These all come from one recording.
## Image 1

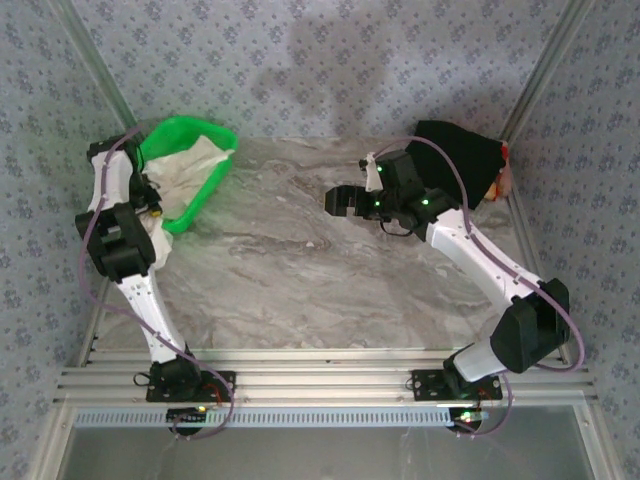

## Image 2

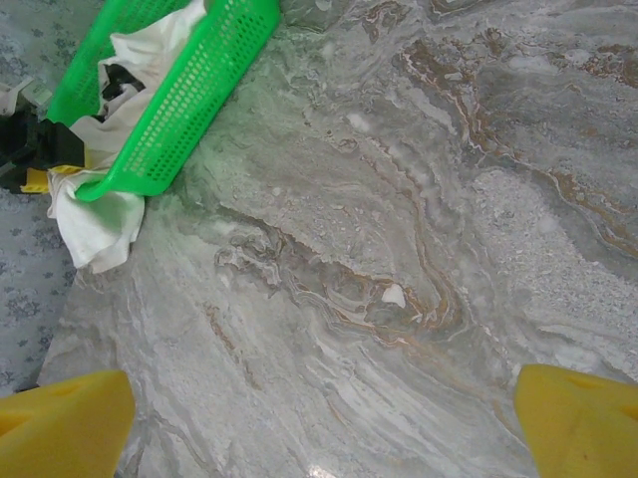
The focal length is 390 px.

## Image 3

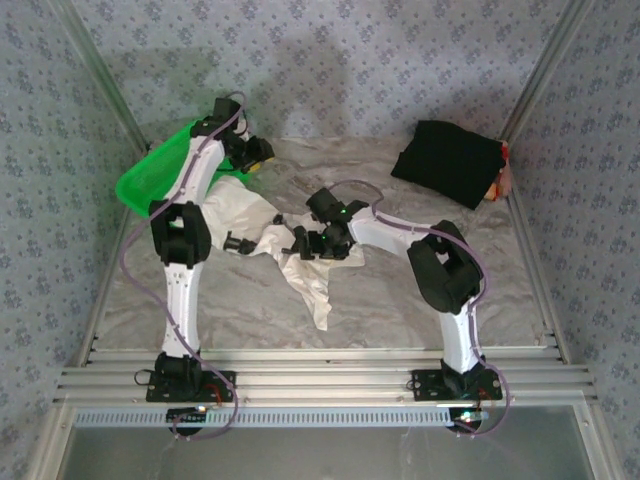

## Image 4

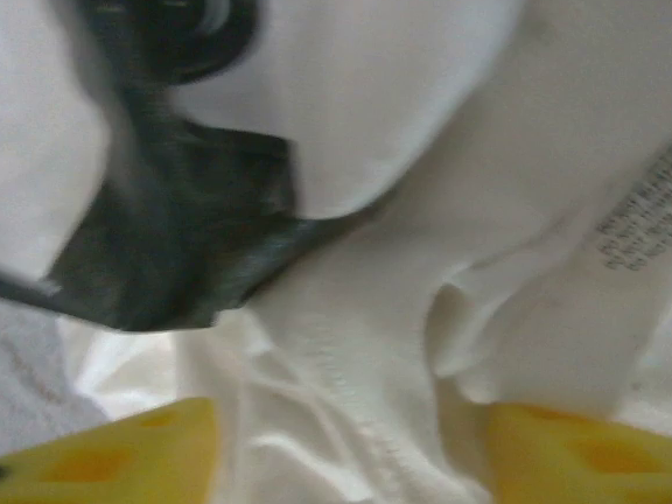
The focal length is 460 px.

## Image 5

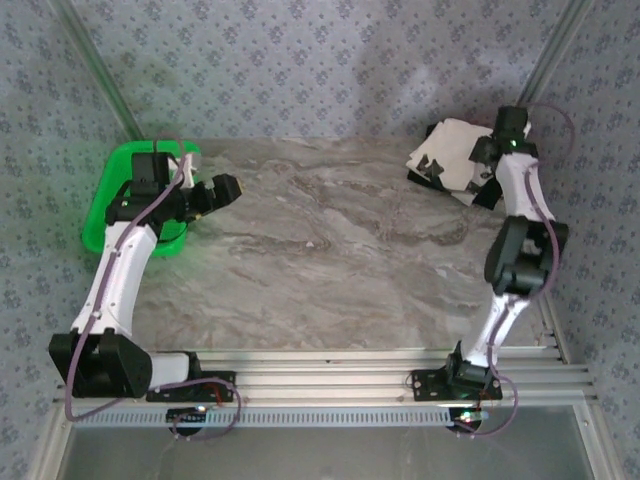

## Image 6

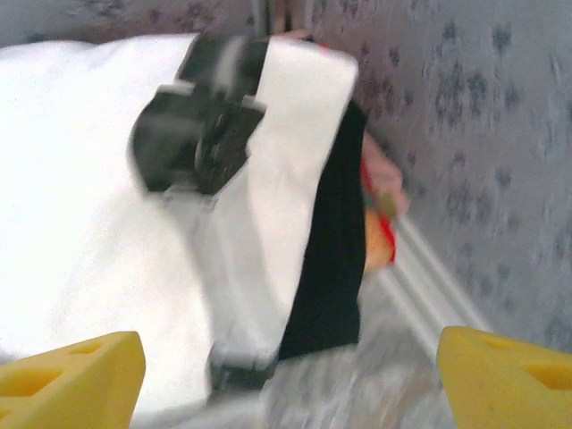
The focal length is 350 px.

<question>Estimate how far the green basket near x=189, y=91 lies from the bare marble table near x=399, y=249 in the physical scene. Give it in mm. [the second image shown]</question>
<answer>306 millimeters</answer>
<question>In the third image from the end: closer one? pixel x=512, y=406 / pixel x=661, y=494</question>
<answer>Pixel x=661, y=494</answer>
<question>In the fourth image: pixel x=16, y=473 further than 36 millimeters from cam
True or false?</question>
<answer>True</answer>
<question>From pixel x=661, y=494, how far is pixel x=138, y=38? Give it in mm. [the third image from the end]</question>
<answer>95 millimeters</answer>
